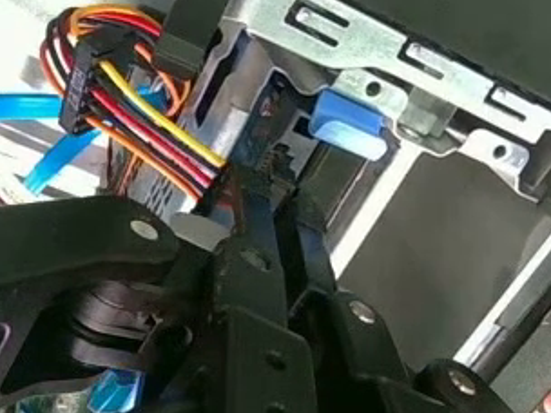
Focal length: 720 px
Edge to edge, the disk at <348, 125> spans 1 cm.
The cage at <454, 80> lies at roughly 14 cm from the camera.
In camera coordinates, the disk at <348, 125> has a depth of 15 cm.
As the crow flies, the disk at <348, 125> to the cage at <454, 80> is 2 cm.
